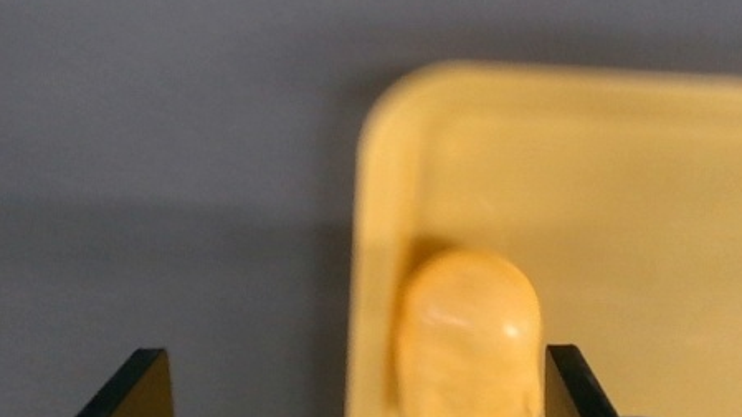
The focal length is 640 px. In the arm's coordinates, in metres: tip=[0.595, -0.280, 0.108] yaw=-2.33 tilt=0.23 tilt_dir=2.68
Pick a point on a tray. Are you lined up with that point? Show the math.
Tray: at (691, 222)
Going straight down, the gripper lands at: (357, 239)
Offset right in the image ≈ 0.145 m
Offset up in the image ≈ -0.009 m, ignoring height (the point only appears above the landing spot because of the viewpoint)
Image right, in the arm's axes = (cos(yaw), sin(yaw)) = (cos(-2.33), sin(-2.33)) = (-0.688, -0.725)
Image up, in the arm's axes = (-sin(yaw), cos(yaw)) = (0.725, -0.688)
Move = offset right * image right + offset up * image up = 0.145 * (-0.688, -0.725) + (-0.009) * (0.725, -0.688) = (-0.106, -0.099) m
New position = tip + move = (0.595, -0.280) + (-0.106, -0.099) = (0.489, -0.379) m
Distance to move = sqrt((-0.106)^2 + (-0.099)^2) = 0.145 m
Lined up (within 0.02 m)? 0.145 >= 0.02, so no
